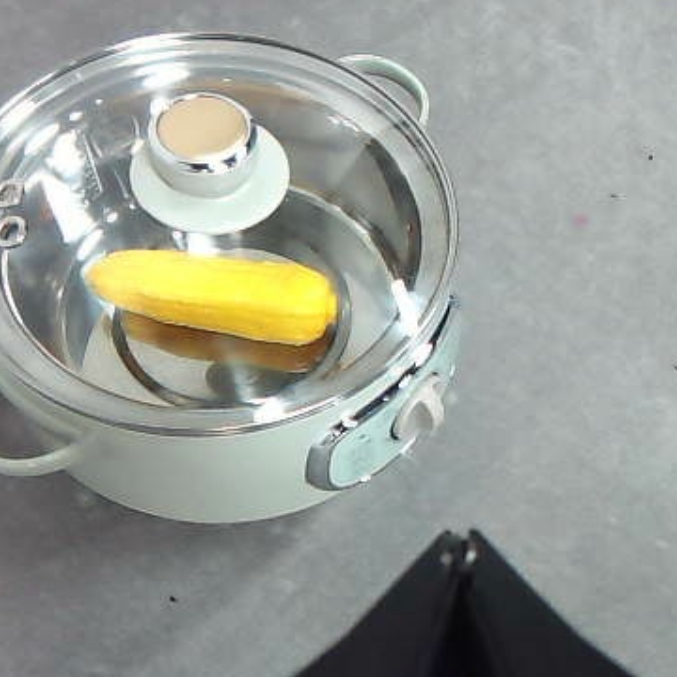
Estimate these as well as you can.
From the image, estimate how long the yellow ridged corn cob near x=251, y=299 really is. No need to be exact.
13 centimetres

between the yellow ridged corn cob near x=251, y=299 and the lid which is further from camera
the yellow ridged corn cob

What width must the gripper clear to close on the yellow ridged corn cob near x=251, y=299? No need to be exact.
4 centimetres

